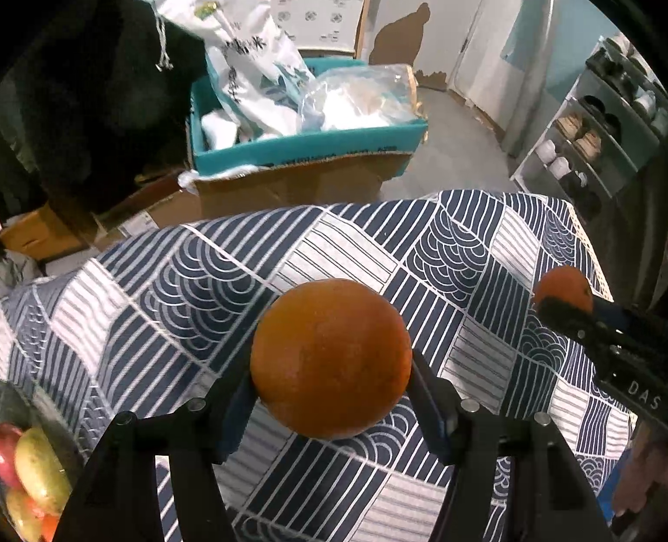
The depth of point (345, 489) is 5.3 inches.
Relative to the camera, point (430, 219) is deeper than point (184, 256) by 1.8 inches.
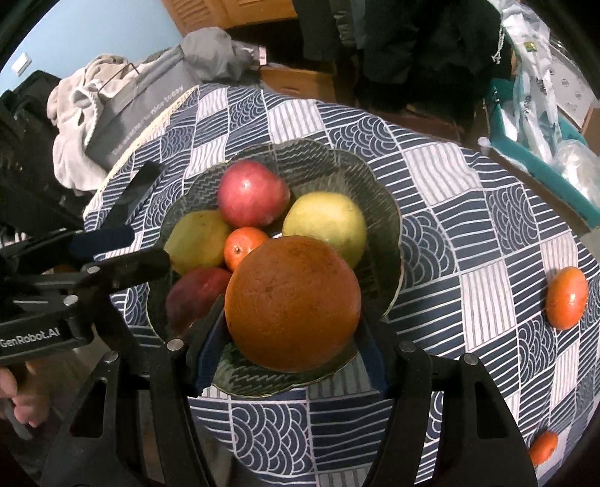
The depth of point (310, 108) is 11.1 inches.
